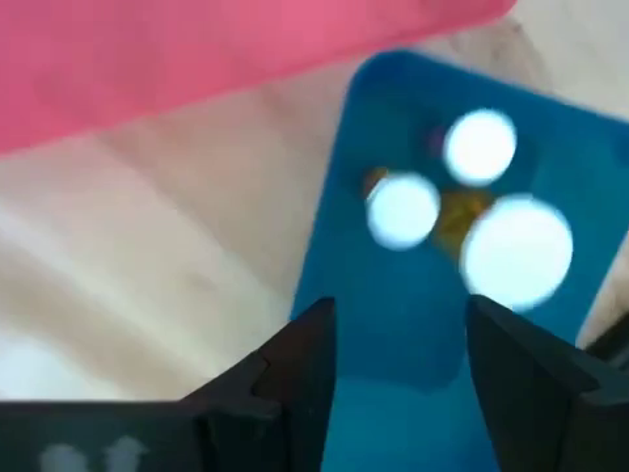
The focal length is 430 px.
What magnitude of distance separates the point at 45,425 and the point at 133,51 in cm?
20.0

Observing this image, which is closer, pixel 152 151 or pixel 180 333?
pixel 152 151

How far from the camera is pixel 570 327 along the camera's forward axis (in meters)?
0.201

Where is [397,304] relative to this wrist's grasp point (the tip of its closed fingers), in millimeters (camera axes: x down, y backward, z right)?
(21, -136, 30)

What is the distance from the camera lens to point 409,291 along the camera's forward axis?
0.795 feet

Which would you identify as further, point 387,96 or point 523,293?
point 387,96

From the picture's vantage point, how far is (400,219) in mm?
170

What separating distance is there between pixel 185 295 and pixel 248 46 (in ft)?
0.437

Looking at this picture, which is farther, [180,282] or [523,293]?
[180,282]

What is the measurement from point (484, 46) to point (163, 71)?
0.520ft

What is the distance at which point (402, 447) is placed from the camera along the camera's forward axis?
0.898 ft

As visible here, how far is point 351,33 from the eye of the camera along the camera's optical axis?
0.204 m

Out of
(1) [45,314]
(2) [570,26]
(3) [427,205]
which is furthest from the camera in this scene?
(1) [45,314]

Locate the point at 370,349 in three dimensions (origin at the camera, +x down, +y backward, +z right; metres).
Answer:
(0.068, -0.251, 0.034)

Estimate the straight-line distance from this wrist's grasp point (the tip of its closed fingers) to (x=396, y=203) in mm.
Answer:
69

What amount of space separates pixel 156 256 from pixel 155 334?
0.047 meters

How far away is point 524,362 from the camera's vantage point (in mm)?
69

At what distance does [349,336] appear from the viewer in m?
0.247

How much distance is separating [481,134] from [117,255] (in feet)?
0.616

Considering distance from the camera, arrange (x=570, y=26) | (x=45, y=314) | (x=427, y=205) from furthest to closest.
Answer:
1. (x=45, y=314)
2. (x=570, y=26)
3. (x=427, y=205)

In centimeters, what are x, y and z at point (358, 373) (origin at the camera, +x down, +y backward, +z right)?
(8.3, -25.5, 2.7)

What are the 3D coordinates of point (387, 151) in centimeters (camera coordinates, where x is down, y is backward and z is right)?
(-4.4, -21.9, 3.8)

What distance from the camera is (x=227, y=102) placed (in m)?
0.210

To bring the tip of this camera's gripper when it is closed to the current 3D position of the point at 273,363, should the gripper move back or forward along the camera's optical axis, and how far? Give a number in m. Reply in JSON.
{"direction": "back", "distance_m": 0.037}

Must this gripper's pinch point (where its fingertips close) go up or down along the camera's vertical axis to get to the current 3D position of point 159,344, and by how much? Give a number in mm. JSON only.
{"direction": "down", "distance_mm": 42}

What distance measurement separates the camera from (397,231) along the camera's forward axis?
0.172m

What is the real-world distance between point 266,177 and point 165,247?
0.065 metres
